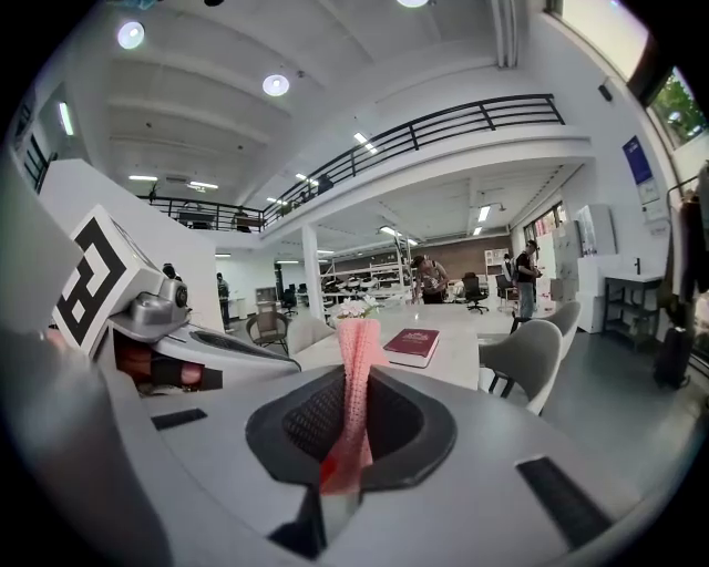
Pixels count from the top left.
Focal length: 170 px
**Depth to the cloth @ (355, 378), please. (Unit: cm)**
That's 8.7 cm.

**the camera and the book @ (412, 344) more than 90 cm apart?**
no

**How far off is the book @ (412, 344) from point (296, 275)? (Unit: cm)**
The distance is about 581.8 cm.

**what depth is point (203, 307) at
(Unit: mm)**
Around 2475 mm.

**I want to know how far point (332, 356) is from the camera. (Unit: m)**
The depth is 0.608 m.

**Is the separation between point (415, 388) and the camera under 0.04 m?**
no

